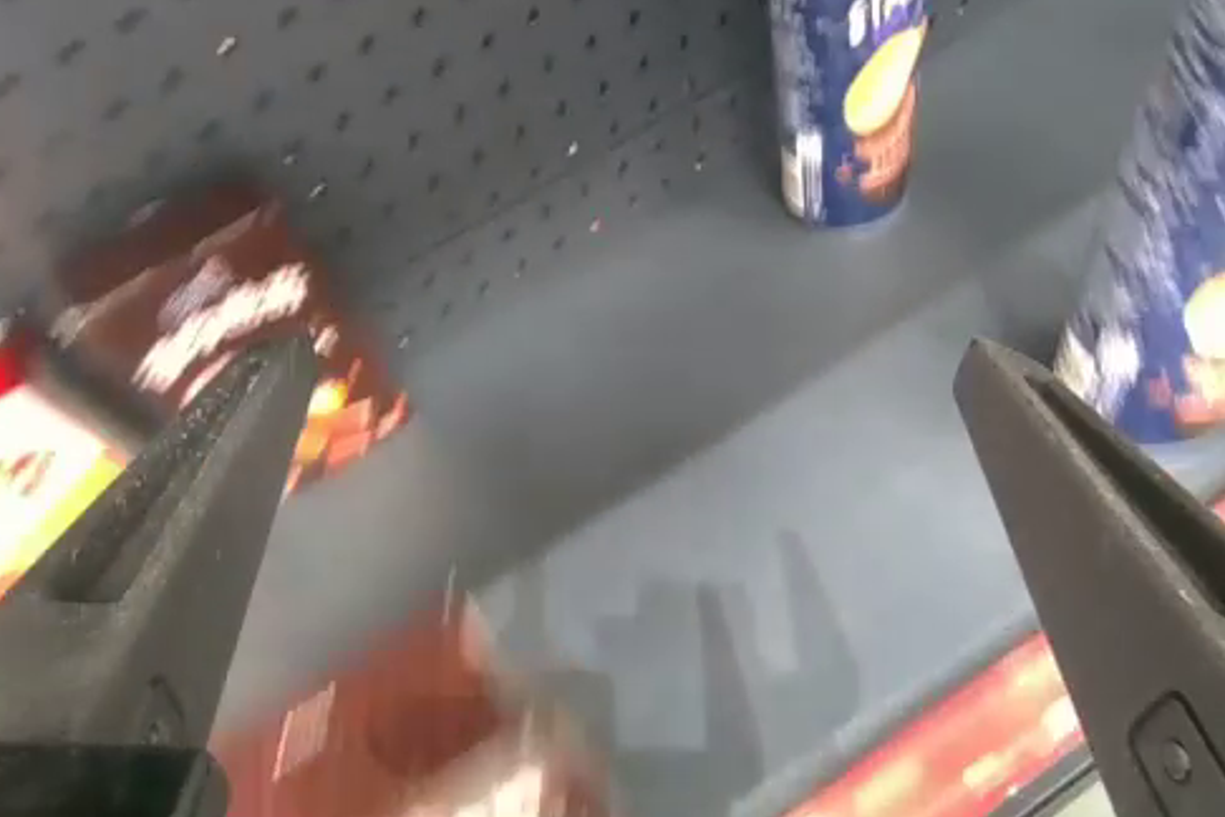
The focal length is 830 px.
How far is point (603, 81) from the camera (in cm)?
41.1
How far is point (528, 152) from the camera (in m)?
0.415
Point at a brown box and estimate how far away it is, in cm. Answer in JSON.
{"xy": [197, 286], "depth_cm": 32.3}
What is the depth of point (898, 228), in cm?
43.2
